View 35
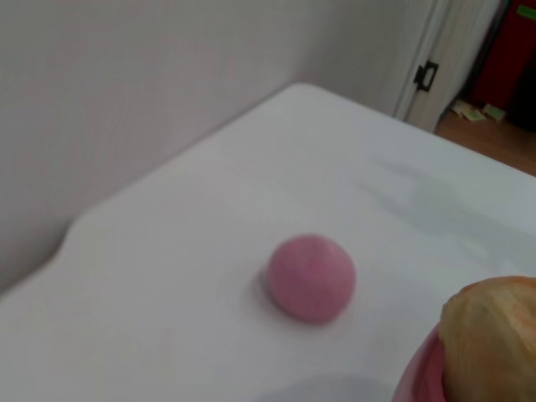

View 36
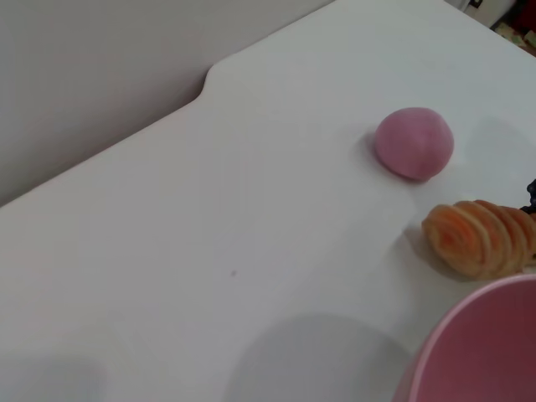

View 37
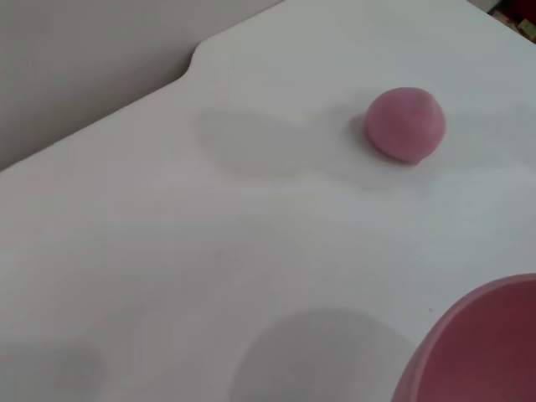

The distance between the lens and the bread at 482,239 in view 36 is 0.360 meters.
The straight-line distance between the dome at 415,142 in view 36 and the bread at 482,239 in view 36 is 0.103 meters.
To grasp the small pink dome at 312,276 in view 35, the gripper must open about 0.065 meters.
